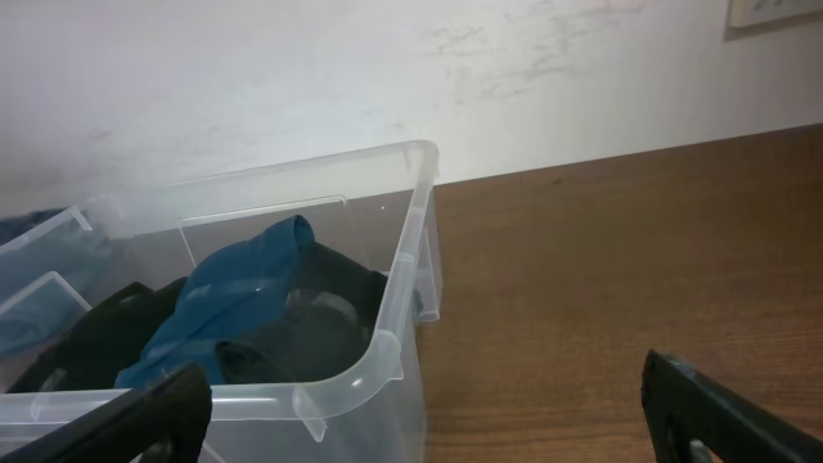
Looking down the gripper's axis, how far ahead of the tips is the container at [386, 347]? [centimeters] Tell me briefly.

That'd be 5.8 cm.

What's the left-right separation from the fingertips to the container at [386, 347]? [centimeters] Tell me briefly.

Best guess: 0.9 cm to the left.

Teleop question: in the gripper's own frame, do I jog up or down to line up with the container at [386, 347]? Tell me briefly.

Move the gripper down.

